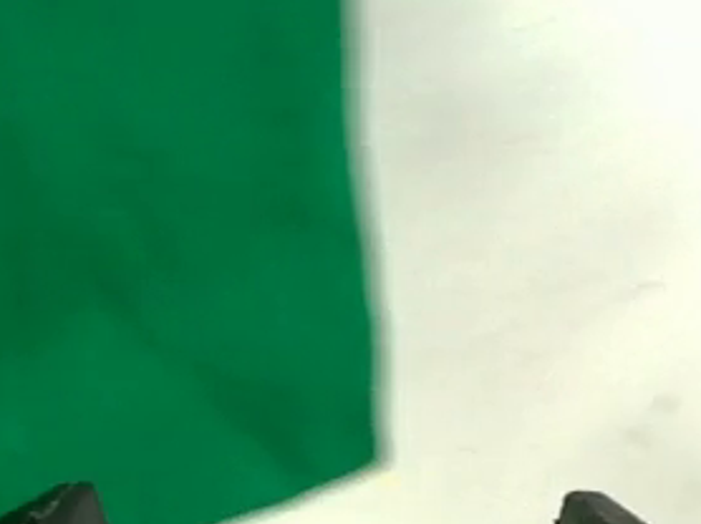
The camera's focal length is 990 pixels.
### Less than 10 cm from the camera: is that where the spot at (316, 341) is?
No.

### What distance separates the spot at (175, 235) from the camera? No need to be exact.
I'd estimate 20 cm.

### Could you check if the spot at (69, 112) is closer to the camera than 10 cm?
No.

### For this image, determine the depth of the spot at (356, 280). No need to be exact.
Somewhere near 23 cm.

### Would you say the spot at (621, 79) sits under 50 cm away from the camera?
Yes.

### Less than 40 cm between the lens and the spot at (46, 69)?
Yes.

